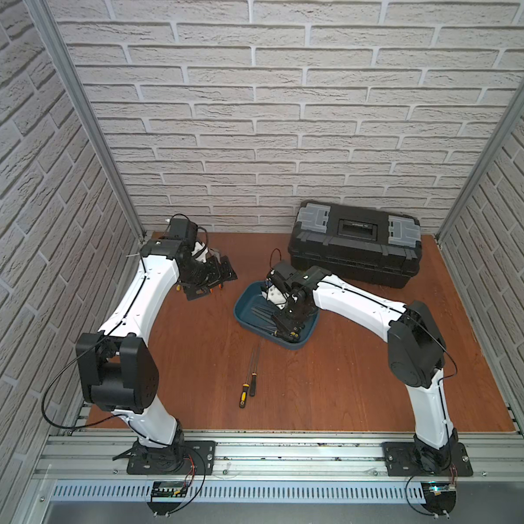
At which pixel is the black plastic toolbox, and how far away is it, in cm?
(362, 245), 97.2 cm
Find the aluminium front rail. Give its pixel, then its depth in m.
(266, 468), 0.745 m
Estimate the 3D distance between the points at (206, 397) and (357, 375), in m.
0.422
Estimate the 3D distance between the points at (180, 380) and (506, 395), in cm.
92.6
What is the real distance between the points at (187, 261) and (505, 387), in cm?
96.3
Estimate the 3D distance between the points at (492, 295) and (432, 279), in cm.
18.1
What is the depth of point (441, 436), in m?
0.627
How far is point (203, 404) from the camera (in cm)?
83.9
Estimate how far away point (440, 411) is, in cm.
60.1
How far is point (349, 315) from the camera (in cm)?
60.5
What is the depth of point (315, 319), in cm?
92.7
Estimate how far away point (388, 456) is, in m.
0.749
